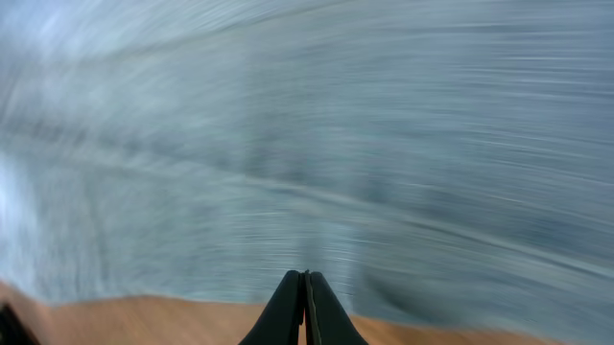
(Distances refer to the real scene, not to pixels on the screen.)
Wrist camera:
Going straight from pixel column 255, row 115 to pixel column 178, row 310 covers 133 mm.
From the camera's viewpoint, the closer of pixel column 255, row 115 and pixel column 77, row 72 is pixel column 255, row 115.
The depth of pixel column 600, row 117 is 73 mm.
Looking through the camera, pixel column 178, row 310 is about 185 mm away.
